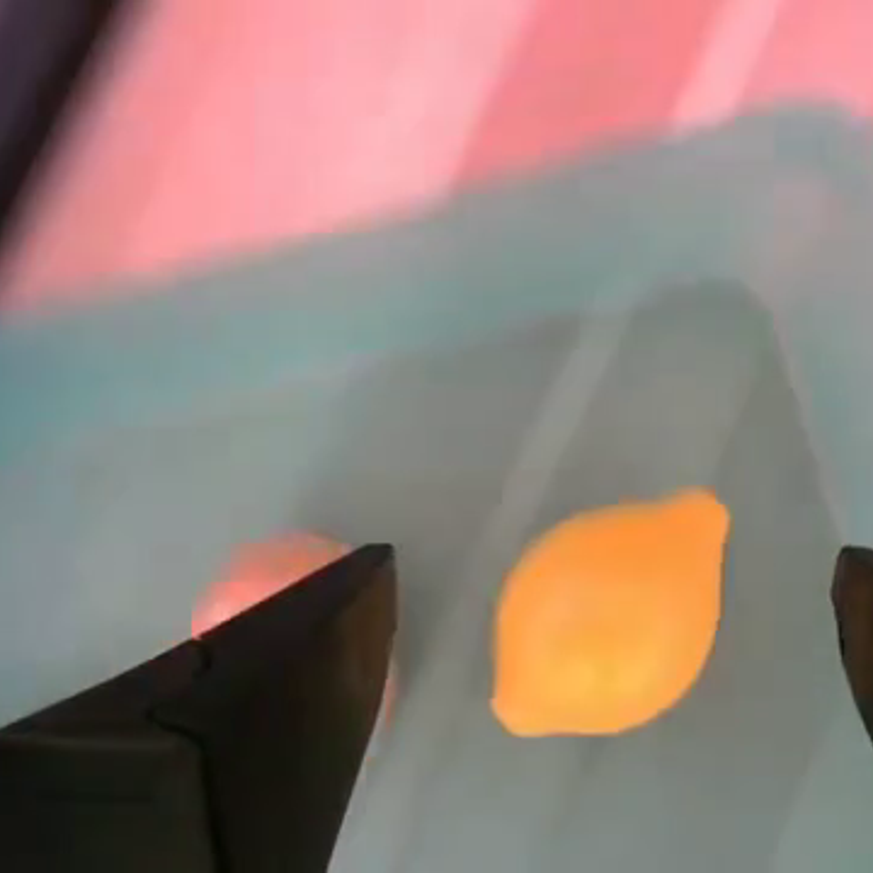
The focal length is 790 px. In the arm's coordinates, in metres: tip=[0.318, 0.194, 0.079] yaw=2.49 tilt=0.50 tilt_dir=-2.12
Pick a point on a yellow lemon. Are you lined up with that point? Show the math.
Yellow lemon: at (609, 614)
Going straight down, the gripper lands at: (615, 576)
Gap right in the picture ≈ -0.001 m
Gap up in the picture ≈ -0.007 m
Picture right, in the arm's axes = (cos(yaw), sin(yaw)) = (cos(2.49), sin(2.49)) = (-0.795, 0.606)
Picture up, in the arm's axes = (-sin(yaw), cos(yaw)) = (-0.606, -0.795)
Move = gap right × picture right + gap up × picture up = -0.001 × (-0.795, 0.606) + (-0.007) × (-0.606, -0.795) = (0.005, 0.005) m
Goal = tip + move = (0.318, 0.194) + (0.005, 0.005) = (0.323, 0.199) m
Length of the move = √(0.005² + 0.005²) = 0.007 m
Lined up (within 0.02 m)? 0.007 < 0.02, so yes
